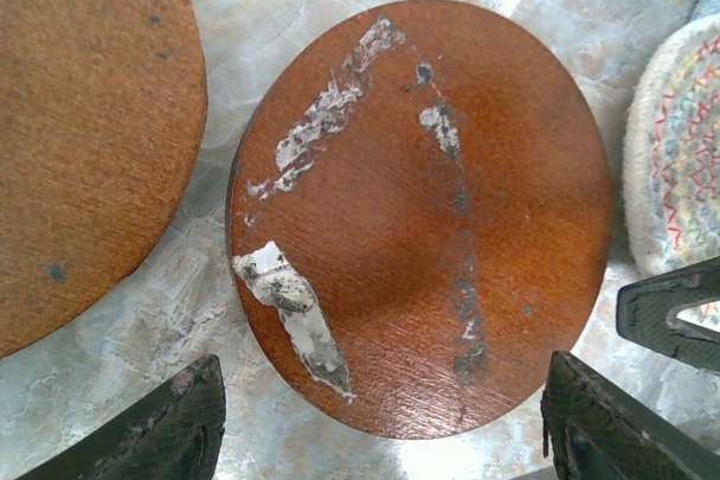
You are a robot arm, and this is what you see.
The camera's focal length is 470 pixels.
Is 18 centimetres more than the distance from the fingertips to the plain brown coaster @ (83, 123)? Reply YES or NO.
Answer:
YES.
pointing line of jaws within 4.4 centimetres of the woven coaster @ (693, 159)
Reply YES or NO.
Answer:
NO.
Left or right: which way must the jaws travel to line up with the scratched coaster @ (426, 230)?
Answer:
right
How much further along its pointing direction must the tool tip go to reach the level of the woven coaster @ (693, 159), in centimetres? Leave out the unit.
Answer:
7.9
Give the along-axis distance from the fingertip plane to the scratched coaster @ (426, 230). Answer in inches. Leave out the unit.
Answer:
1.1
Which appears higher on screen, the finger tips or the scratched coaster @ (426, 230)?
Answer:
The scratched coaster @ (426, 230).
